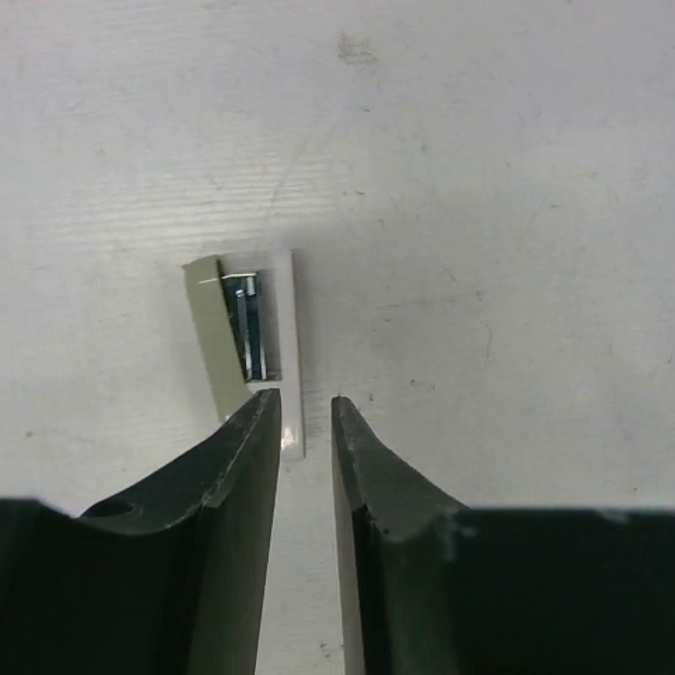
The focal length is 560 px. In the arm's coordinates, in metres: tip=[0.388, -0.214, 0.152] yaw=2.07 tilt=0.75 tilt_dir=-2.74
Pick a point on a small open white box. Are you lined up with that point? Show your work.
Small open white box: pixel (253, 338)
Going straight down, the gripper lands at: (294, 343)
Error right in the picture ≈ -0.019 m
Error up in the picture ≈ 0.003 m
Picture right, in the arm's axes = (cos(yaw), sin(yaw)) = (cos(2.07), sin(2.07)) = (-0.479, 0.878)
Picture up, in the arm's axes = (-sin(yaw), cos(yaw)) = (-0.878, -0.479)
Move = error right × picture right + error up × picture up = -0.019 × (-0.479, 0.878) + 0.003 × (-0.878, -0.479) = (0.006, -0.018) m
Target = tip + move = (0.388, -0.214) + (0.006, -0.018) = (0.394, -0.232) m
Length of the move = √(0.006² + (-0.018)²) = 0.019 m
Lined up (within 0.02 m)? 0.019 < 0.02, so yes
